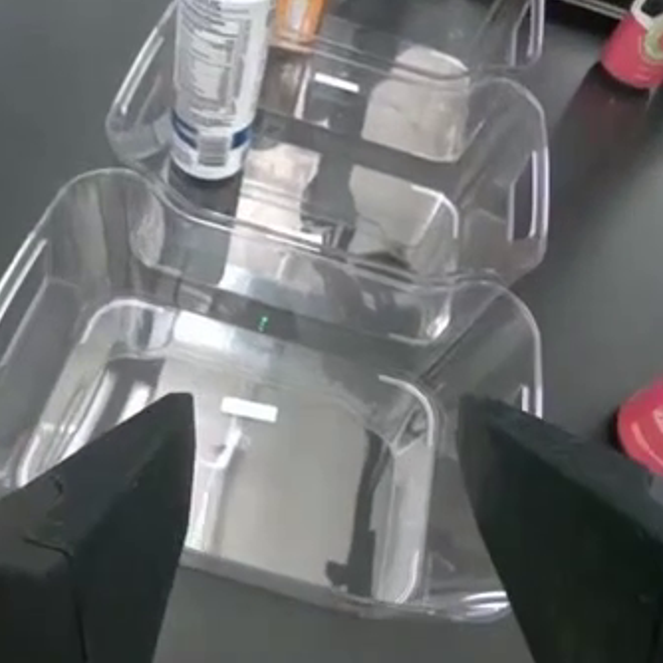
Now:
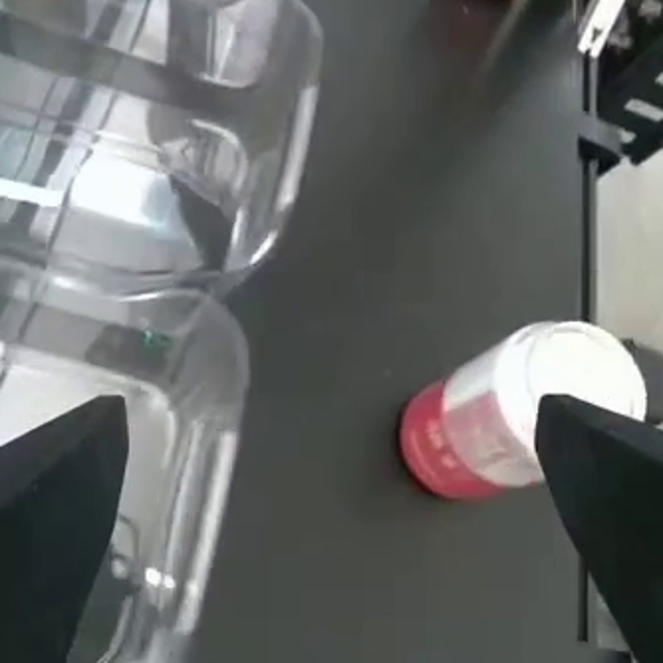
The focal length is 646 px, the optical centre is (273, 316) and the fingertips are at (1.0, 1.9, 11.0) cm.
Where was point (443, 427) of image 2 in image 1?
out of view
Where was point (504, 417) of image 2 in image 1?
out of view
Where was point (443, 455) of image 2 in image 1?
out of view
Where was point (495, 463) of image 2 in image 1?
out of view
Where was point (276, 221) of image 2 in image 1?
[538, 237]
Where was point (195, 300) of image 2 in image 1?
[489, 288]
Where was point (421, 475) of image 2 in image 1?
[644, 460]
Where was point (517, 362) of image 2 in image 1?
out of view
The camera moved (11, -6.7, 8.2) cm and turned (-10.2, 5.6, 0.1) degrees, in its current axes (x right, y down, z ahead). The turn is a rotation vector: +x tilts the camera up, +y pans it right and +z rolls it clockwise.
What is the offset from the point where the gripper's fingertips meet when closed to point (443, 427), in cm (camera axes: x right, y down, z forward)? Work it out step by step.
In image 1: out of view, so can't triangulate
Estimated depth ≈ 31.2 cm
Right of the camera = (x − centre x) × depth / focal length = (443 − 273) × 31.2 / 646 = 8.2 cm
Down from the camera = (y − centre y) × depth / focal length = (427 − 316) × 31.2 / 646 = 5.4 cm
From the fingertips = (right, down, depth) − fingertips = (8.2, 5.4, 31.2) − (1.0, 1.9, 11.0) = (7.2, 3.5, 20.2) cm
Between the fingers? no
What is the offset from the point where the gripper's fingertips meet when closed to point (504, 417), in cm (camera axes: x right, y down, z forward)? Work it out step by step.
In image 1: out of view, so can't triangulate
Estimated depth ≈ 26.7 cm
Right of the camera = (x − centre x) × depth / focal length = (504 − 273) × 26.7 / 646 = 9.5 cm
Down from the camera = (y − centre y) × depth / focal length = (417 − 316) × 26.7 / 646 = 4.2 cm
From the fingertips = (right, down, depth) − fingertips = (9.5, 4.2, 26.7) − (1.0, 1.9, 11.0) = (8.5, 2.3, 15.7) cm
Between the fingers? no
